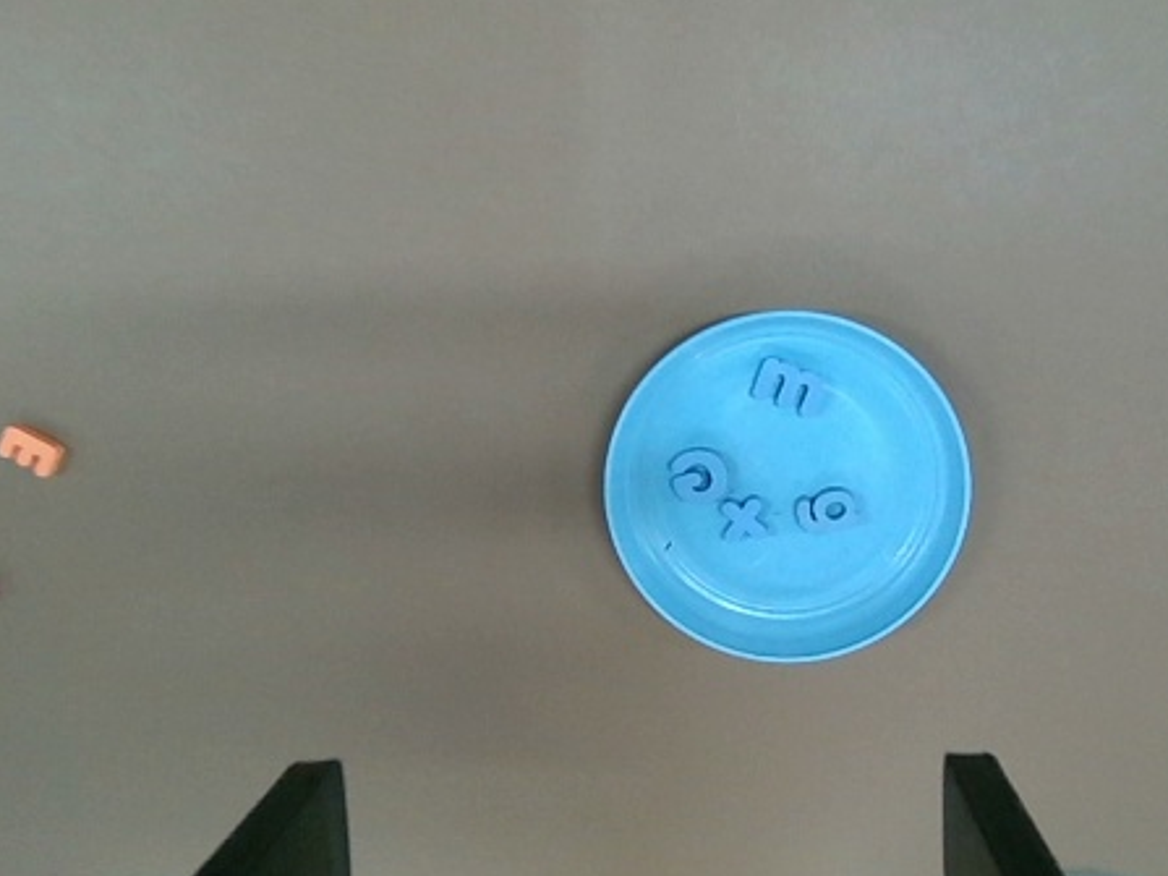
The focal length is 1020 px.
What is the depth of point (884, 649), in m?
0.58
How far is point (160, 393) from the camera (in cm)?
57.3
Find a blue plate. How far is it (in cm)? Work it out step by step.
Location: (790, 477)
Opposite edges: (604, 486), (970, 486)
Apparent span = 970 - 604 = 366 px
Real span ≈ 19.7 cm
Distance = focal length * real span / apparent span = 1020 * 19.7 / 366 = 54.9 cm
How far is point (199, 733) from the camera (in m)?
0.62
